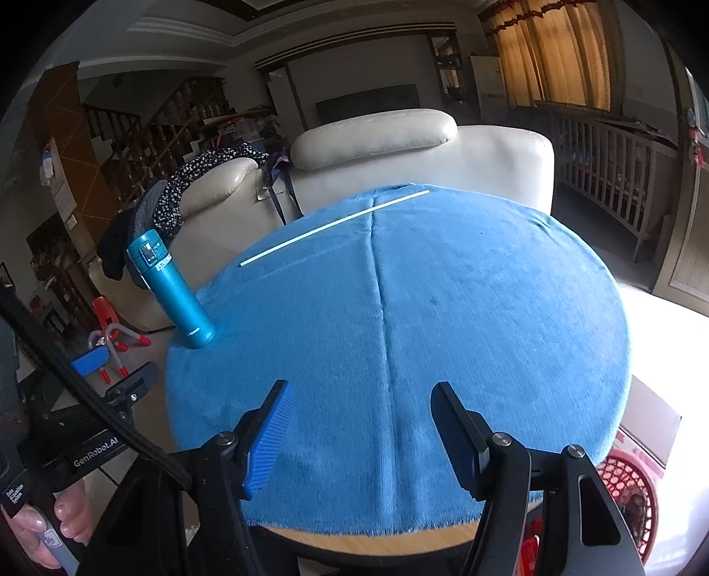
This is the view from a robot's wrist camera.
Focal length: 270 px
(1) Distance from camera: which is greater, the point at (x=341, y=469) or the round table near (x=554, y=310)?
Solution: the round table near (x=554, y=310)
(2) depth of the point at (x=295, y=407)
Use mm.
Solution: 302 mm
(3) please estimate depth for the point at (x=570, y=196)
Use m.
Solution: 1.717 m
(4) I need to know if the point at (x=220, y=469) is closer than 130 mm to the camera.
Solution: yes
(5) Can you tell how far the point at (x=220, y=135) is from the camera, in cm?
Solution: 239.4 cm
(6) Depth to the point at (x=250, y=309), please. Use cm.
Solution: 47.8 cm
